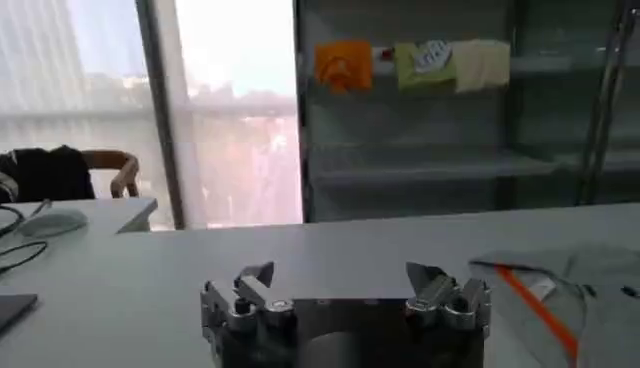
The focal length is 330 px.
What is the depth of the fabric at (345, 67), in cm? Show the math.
Actual span ~ 18.2 cm
Endpoints: (315, 67), (372, 67)
Apparent span = 372 - 315 = 57 px
Distance = focal length * actual span / apparent span = 330 * 18.2 / 57 = 105.4 cm
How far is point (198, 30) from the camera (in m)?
1.546
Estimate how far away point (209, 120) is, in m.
1.670
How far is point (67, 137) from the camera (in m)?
1.713
